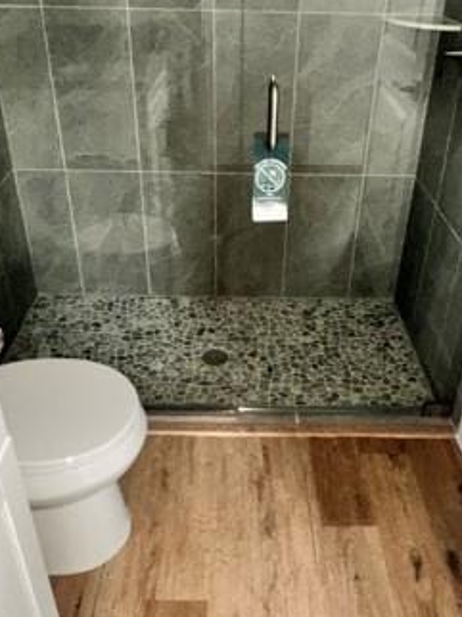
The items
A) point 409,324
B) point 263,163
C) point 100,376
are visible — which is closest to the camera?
point 100,376

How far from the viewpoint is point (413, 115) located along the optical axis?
80.4 inches

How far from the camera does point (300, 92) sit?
2.01 m

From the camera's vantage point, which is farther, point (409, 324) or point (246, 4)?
point (409, 324)

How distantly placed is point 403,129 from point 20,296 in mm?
1512

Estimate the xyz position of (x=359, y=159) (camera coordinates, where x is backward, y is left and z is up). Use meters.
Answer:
(-2.12, -0.46, 0.53)

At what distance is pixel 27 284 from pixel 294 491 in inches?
51.7

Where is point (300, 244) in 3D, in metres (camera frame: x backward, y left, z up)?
(-2.31, -0.27, 0.25)

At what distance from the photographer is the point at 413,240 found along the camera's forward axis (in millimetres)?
2183

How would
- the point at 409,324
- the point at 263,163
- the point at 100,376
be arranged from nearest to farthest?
the point at 100,376 → the point at 263,163 → the point at 409,324

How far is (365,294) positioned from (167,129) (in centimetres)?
100

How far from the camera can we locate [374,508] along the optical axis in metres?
1.62

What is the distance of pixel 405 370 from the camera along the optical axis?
207cm

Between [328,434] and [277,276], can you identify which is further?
[277,276]

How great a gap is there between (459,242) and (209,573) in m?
1.13

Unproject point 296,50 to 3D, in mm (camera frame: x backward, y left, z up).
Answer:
(-1943, -216, 846)

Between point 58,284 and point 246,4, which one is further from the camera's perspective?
point 58,284

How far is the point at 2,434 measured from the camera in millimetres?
914

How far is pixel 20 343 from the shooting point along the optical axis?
7.24ft

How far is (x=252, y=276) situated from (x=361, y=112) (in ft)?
2.42

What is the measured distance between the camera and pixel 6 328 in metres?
2.16

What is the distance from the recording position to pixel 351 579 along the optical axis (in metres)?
1.45

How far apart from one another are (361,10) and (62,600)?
1.85 m
